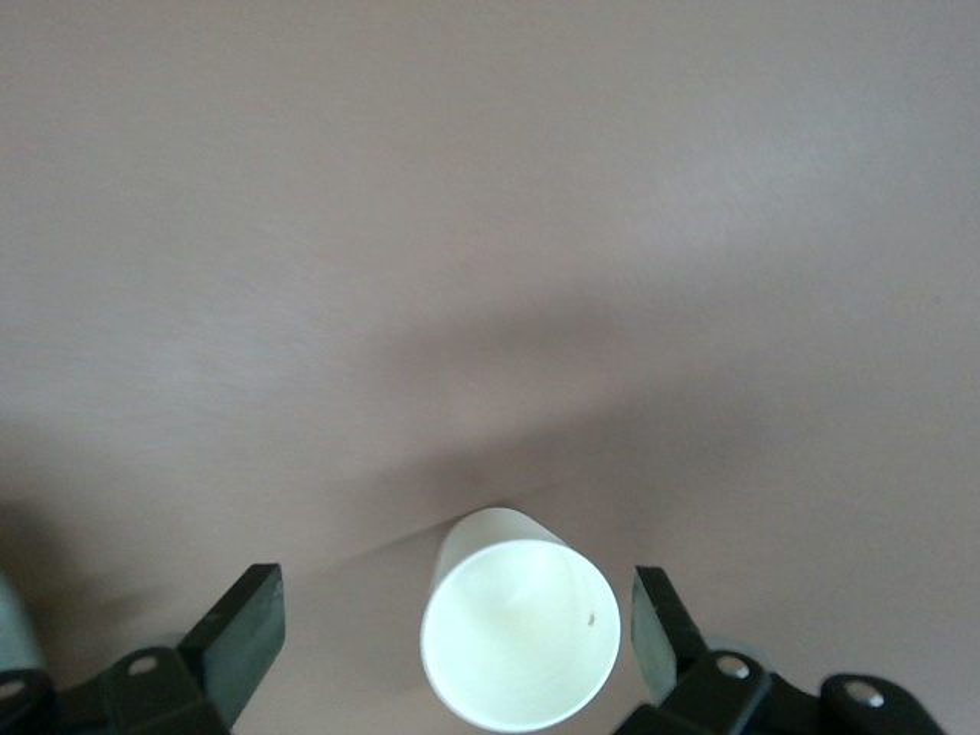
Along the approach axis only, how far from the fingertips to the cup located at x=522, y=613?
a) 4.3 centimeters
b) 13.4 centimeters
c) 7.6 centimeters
b
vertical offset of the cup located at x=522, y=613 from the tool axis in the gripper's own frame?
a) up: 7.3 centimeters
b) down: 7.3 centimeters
b
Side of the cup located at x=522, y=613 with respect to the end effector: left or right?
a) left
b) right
b
